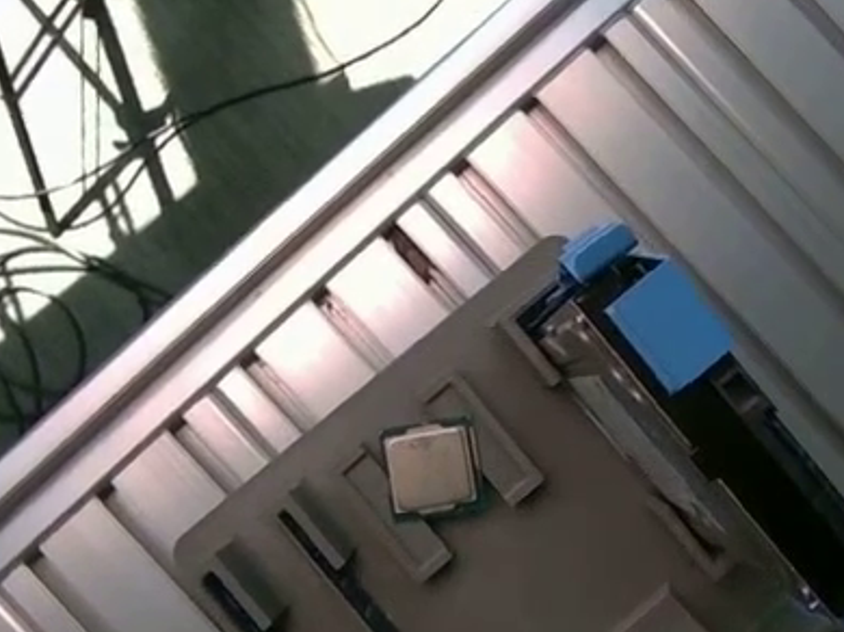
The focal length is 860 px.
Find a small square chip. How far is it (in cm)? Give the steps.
Location: (433, 457)
Endpoints: (387, 476), (477, 461)
Size in pixels = √((477 − 387)² + (476 − 461)²) = 91 px
Real size ≈ 3.6 cm
Depth = focal length × real size / size in pixels = 860 × 3.6 / 91 = 34.0 cm
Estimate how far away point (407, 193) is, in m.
0.361
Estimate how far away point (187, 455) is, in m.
0.355
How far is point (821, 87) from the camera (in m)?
0.370
